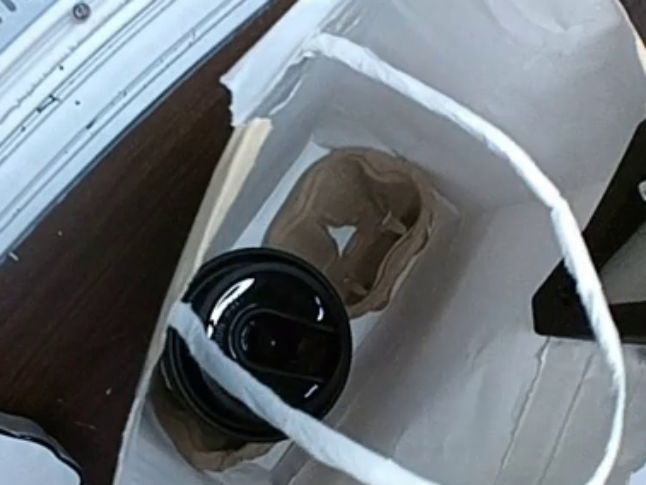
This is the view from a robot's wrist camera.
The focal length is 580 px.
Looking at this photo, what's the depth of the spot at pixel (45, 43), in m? 0.297
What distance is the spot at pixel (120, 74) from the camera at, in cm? 32.6
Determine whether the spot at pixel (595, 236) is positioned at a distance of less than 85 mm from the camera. no
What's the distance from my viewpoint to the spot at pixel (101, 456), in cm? 39.1
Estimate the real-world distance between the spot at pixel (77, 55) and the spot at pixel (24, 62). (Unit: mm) 32
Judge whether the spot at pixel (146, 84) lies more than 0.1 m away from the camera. yes
